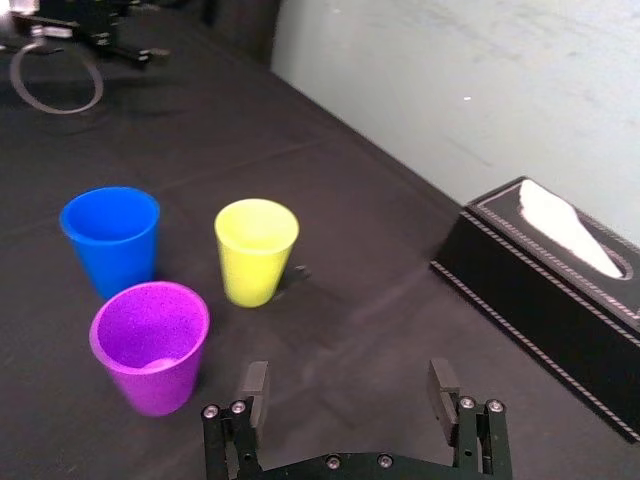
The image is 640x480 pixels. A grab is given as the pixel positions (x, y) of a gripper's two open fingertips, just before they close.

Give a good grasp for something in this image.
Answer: [[202, 243], [303, 257]]

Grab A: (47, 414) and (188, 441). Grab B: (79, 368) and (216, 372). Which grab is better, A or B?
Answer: B

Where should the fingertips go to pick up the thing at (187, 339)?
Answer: [[78, 365], [223, 335]]

